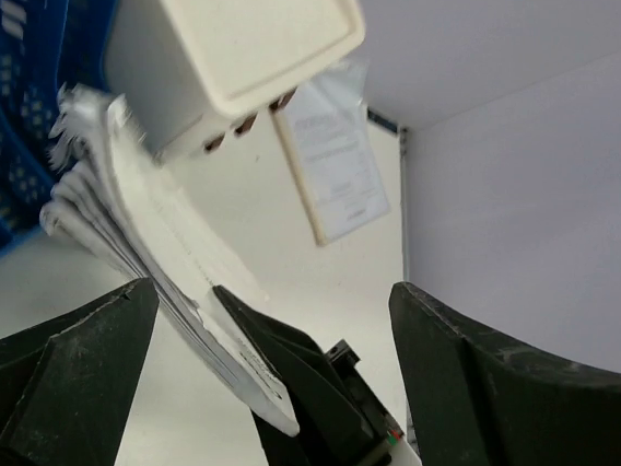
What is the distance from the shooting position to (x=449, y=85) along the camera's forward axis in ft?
2.919

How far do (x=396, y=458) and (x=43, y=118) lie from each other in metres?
0.431

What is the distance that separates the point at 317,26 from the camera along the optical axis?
1.586 ft

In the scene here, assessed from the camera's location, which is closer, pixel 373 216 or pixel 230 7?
pixel 230 7

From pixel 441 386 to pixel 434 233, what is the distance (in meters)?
0.896

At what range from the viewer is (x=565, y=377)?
0.068 meters

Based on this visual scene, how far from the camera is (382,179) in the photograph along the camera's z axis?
0.931 m

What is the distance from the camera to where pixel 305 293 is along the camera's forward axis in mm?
728

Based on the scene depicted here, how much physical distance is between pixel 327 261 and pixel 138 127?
430 millimetres

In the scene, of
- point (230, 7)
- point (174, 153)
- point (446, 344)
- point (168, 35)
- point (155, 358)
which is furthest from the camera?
point (155, 358)

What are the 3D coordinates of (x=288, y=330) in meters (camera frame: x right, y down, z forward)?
(-0.015, 0.065, 0.285)

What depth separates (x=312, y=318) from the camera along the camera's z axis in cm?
72.9

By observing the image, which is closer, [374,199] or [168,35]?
[168,35]

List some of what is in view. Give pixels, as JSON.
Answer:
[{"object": "papers", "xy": [153, 259]}]

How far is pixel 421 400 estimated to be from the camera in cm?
11.7

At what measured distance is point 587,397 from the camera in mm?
53

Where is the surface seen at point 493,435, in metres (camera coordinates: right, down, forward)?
(0.033, 0.036, 0.077)

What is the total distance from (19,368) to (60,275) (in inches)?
18.43
